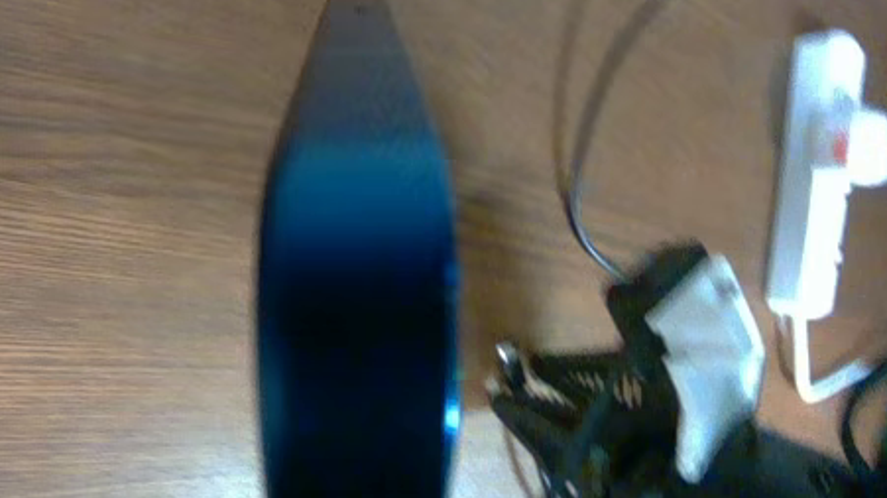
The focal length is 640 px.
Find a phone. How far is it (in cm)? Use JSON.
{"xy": [358, 304], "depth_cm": 5.3}
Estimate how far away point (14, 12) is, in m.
0.21
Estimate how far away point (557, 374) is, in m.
0.34
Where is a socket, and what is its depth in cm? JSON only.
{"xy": [819, 166], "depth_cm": 45.8}
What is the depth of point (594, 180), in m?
0.37
